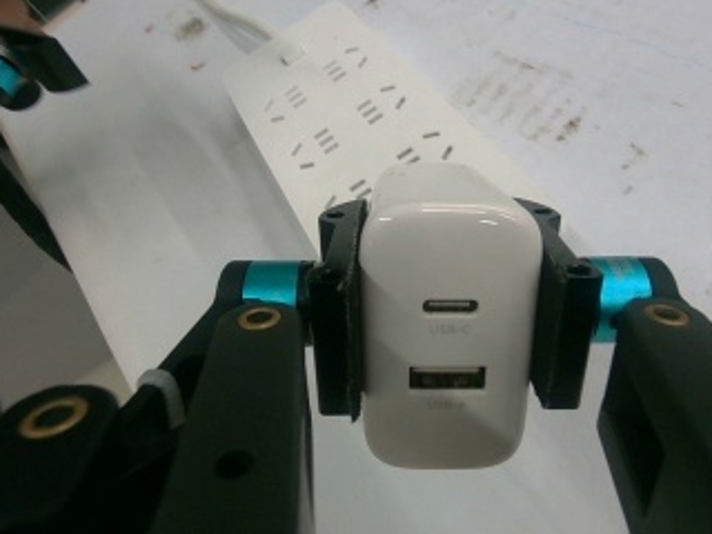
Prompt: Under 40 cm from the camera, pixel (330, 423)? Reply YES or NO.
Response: YES

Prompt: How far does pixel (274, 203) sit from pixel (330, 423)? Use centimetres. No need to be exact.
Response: 13 cm

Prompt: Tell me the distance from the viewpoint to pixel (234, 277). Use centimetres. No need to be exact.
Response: 10 cm

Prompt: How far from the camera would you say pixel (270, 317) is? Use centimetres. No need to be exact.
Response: 8 cm

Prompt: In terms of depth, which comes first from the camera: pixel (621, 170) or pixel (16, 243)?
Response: Pixel (621, 170)

